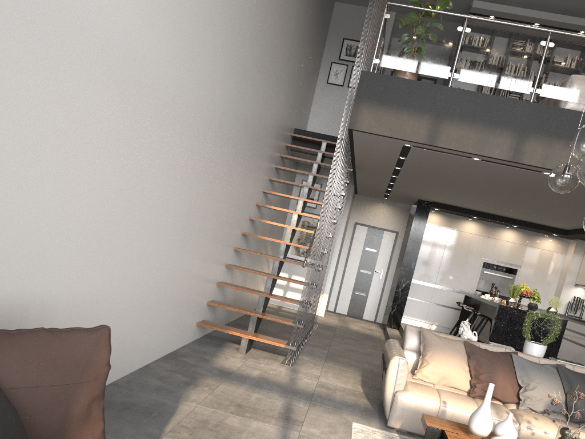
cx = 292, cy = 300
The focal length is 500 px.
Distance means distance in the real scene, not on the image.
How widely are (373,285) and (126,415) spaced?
27.5ft

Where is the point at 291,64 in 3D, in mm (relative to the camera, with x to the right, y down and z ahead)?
(-12, -3434, 7260)

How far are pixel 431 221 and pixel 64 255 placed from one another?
8.14 metres

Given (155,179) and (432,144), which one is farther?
(432,144)

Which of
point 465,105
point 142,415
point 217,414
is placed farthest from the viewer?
point 465,105

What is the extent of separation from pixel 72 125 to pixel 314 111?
309 inches

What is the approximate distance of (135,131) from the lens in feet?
10.9

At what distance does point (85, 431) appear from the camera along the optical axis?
1.87 meters

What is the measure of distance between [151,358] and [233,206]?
7.53 ft

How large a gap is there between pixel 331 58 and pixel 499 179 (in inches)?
202

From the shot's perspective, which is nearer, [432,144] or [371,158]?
[432,144]

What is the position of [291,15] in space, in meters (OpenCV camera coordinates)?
(-0.01, -3.76, 6.58)

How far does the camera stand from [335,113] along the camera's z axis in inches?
384

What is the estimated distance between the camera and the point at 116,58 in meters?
2.89

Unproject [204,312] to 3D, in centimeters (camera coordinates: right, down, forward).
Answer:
(-104, 14, 593)

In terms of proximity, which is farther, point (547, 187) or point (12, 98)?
point (547, 187)

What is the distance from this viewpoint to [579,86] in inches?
197

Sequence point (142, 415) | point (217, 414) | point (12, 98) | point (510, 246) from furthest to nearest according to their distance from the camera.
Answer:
point (510, 246) > point (217, 414) > point (142, 415) > point (12, 98)

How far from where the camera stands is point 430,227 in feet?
32.2

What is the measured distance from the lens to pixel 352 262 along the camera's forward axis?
1113 centimetres

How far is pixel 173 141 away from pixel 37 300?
1804mm

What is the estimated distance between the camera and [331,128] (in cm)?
979

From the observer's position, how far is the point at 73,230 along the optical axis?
2886 millimetres
